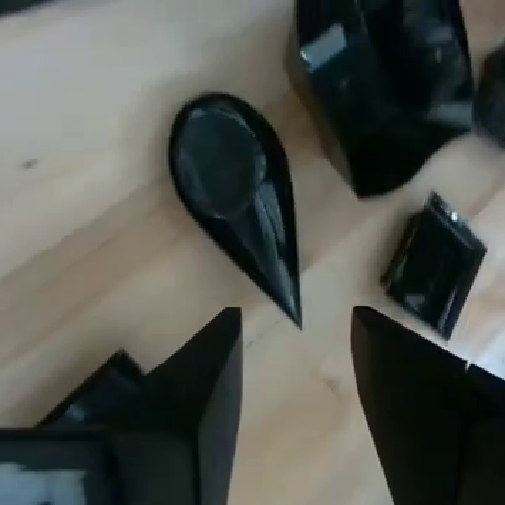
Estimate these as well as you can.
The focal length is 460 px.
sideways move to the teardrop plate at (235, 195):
2.2 cm left
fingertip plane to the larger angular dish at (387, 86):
12.9 cm
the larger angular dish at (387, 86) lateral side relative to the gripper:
right
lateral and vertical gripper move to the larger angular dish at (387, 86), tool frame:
4.6 cm right, 5.4 cm up
